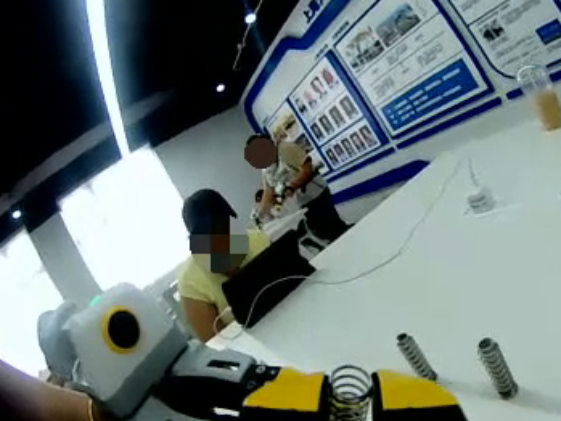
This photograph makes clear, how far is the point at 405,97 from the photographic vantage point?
2579 millimetres

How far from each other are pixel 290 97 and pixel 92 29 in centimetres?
258.5

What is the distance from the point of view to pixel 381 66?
259.0cm

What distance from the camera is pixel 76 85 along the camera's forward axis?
292.6 cm

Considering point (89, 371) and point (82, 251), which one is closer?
point (89, 371)

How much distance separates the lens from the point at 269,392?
8.8 cm

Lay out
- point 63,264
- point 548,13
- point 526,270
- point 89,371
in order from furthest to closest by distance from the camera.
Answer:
point 63,264 > point 548,13 > point 526,270 > point 89,371

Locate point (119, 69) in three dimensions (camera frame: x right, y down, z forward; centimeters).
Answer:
(-183.5, -149.7, 319.7)

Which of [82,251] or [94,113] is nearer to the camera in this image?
[94,113]

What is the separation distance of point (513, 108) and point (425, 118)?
806 millimetres

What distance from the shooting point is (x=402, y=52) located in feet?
7.664

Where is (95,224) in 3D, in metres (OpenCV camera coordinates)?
(-2.641, 0.177, 4.277)

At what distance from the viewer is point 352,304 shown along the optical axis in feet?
1.697

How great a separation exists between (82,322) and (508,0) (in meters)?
2.335

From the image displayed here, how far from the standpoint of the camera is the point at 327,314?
0.541 meters

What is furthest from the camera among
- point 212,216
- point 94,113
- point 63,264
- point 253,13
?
point 63,264

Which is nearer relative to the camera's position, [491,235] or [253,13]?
[491,235]

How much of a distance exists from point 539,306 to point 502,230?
0.653 feet

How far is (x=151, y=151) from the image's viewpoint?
4.688 m

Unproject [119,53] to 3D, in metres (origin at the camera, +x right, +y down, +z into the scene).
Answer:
(-1.746, -1.576, 2.965)

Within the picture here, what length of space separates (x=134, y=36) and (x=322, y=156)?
262.2cm

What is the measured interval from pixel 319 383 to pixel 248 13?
141.67 inches

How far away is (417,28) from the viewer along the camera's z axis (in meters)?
2.092
